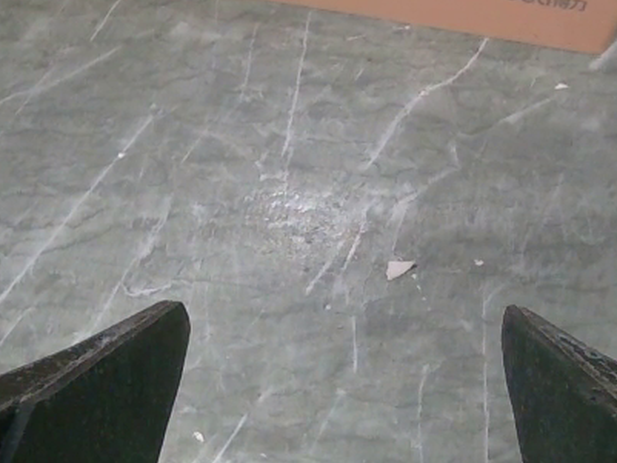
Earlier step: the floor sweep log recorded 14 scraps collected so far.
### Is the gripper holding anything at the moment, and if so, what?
Nothing, it's empty

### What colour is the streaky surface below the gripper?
The surface is grey with whitish streaks.

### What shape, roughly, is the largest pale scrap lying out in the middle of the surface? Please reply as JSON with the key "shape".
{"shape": "roughly triangular"}

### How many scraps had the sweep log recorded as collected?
14 scraps

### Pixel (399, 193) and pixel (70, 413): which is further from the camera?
Looks like pixel (399, 193).

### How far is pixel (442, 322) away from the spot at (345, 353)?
That's roughly 3.7 centimetres.

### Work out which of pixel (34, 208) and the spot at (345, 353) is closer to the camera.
The nearer one is the spot at (345, 353).

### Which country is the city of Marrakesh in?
Marrakesh is in Morocco.

